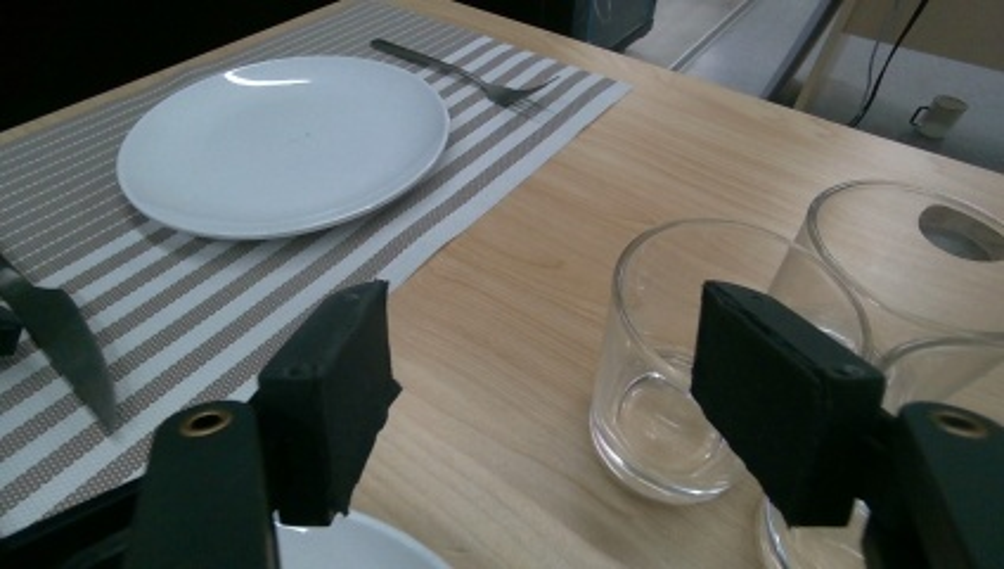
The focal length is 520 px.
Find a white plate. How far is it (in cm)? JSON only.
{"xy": [282, 148], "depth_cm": 33.6}
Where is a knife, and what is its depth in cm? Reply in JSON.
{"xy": [46, 311], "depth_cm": 24.3}
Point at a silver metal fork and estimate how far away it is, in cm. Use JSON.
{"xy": [503, 96], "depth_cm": 39.1}
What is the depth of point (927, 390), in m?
0.16
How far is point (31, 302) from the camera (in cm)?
24.8
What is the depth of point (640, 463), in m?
0.18
